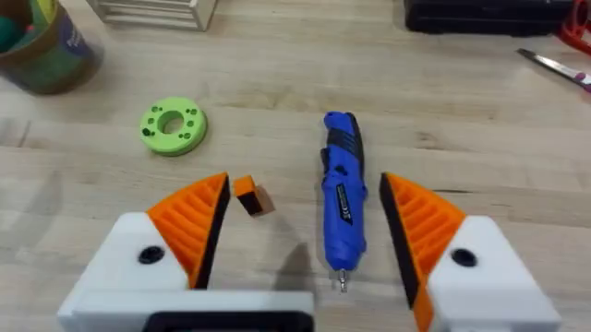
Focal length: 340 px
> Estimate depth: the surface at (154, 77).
roughly 52.7 cm
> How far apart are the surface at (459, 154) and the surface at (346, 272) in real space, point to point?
roughly 22.0 cm
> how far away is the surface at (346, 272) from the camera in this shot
roughly 40.4 cm
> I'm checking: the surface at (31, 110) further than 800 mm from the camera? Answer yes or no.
no
